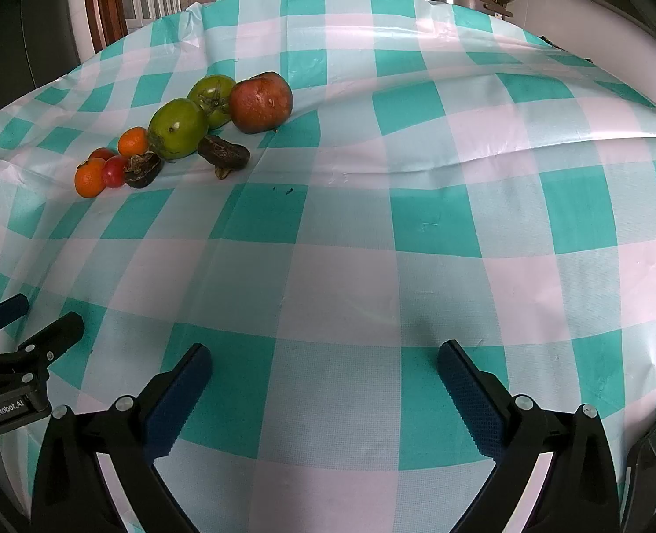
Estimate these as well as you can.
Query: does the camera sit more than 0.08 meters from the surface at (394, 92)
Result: Yes
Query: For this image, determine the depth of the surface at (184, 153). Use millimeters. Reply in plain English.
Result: The surface at (184, 153) has a depth from the camera of 212 millimeters.
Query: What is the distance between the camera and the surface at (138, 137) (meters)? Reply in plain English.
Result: In this image, the depth of the surface at (138, 137) is roughly 0.224 meters.
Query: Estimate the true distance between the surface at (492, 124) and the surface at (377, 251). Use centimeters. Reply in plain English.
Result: Straight-line distance, the surface at (492, 124) to the surface at (377, 251): 12.8 centimeters.
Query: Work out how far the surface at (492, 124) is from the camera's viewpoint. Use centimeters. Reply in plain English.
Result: The surface at (492, 124) appears at a camera distance of 14.6 centimeters.
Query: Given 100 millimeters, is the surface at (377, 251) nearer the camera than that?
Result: No
